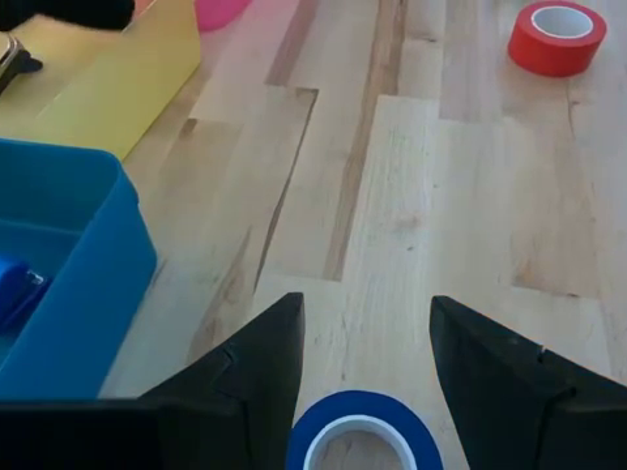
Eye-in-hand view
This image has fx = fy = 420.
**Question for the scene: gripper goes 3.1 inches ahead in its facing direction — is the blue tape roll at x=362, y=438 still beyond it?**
no

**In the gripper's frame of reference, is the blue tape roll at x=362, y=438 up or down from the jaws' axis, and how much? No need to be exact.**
Should be 3 inches down.

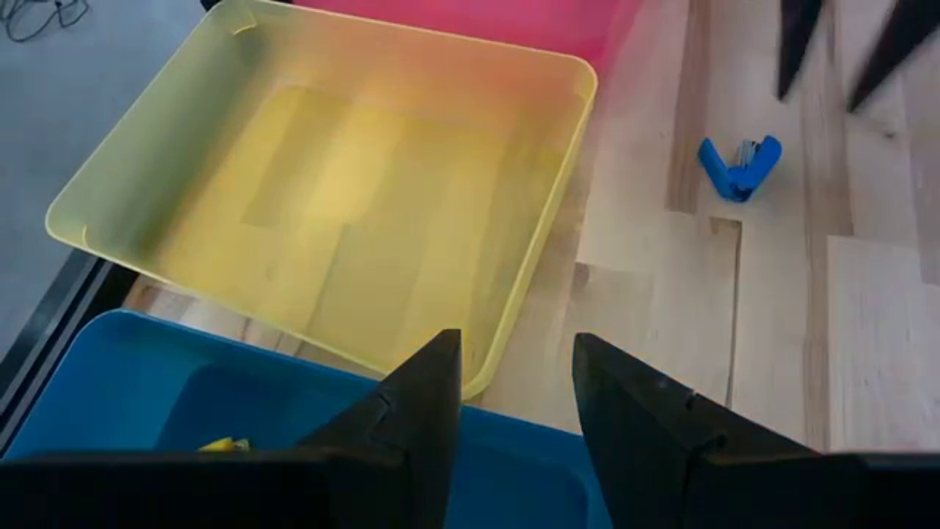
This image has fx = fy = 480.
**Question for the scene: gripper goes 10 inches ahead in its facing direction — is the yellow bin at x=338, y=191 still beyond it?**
no

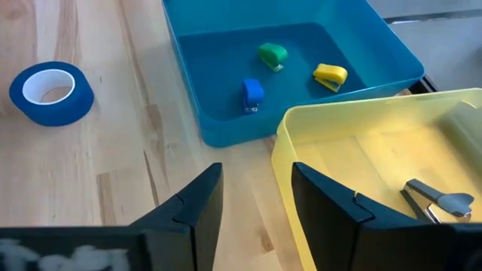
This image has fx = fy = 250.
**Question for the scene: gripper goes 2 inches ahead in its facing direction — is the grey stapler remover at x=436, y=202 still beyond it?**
yes

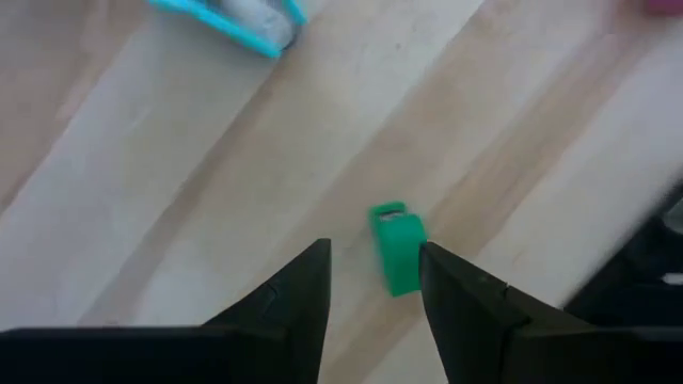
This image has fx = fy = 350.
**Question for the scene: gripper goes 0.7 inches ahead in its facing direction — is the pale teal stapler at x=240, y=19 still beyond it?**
yes

